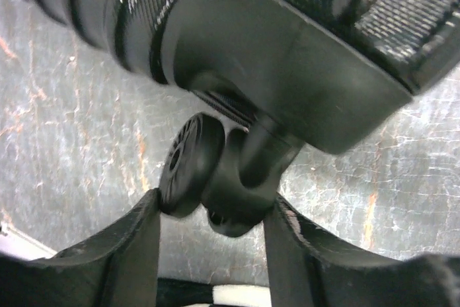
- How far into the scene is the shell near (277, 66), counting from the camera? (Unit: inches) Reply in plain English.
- The camera is separated from the shell near (277, 66) by 3.2 inches.
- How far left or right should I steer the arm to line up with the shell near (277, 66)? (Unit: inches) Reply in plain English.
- Measured left/right from the fingertips, the shell near (277, 66) sits 0.7 inches right.
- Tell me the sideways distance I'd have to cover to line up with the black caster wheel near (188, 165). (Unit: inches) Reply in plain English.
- Measured sideways from the fingers, the position of the black caster wheel near (188, 165) is 0.4 inches left.
